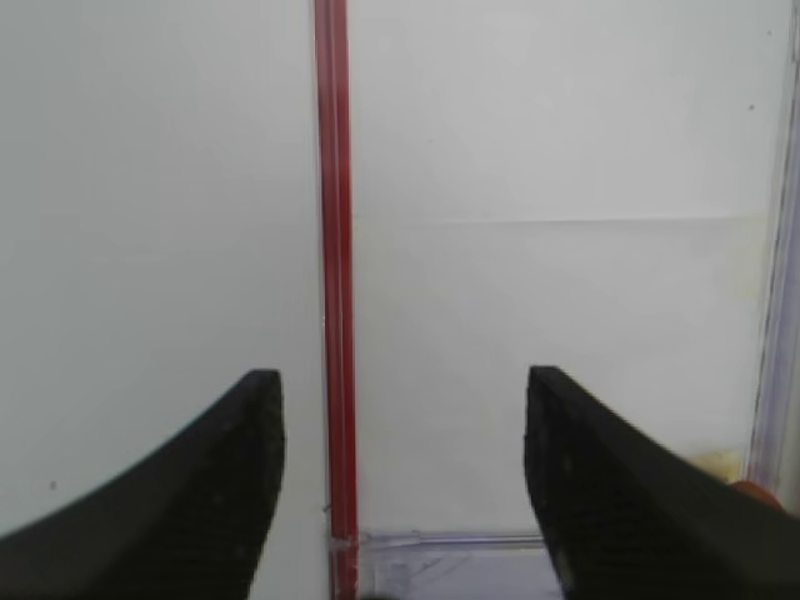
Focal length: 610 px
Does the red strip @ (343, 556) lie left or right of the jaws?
For alignment with the red strip @ (343, 556), the direction of travel is left.
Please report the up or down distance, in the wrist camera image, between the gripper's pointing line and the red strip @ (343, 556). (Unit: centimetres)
Looking through the wrist camera, the vertical separation between the gripper's forward line and the red strip @ (343, 556) is 13.0 cm down.
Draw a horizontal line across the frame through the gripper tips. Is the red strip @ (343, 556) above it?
No.
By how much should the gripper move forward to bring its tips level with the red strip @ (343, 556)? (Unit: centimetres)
Measured along the approach axis, the fingertips are short of the red strip @ (343, 556) by 8.9 cm.
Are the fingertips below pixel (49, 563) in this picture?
No.
